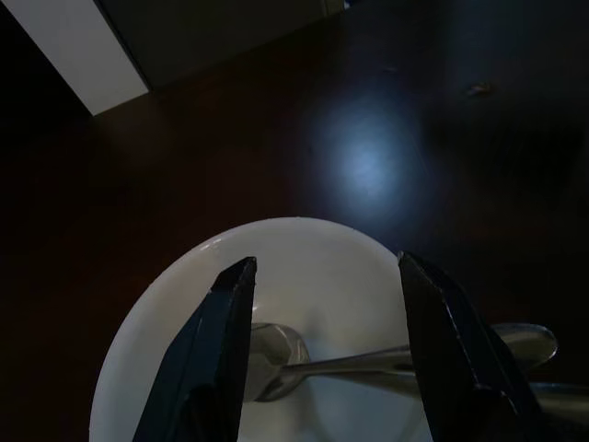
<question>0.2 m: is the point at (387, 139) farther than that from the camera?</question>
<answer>Yep</answer>
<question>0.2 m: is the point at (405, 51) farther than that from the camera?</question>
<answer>Yep</answer>
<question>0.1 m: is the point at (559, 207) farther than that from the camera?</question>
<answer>Yep</answer>
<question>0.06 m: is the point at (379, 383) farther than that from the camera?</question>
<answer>Yep</answer>
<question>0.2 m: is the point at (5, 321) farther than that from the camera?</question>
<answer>Yep</answer>
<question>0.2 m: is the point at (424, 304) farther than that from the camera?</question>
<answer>Nope</answer>
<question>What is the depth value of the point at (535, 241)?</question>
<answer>~0.205 m</answer>
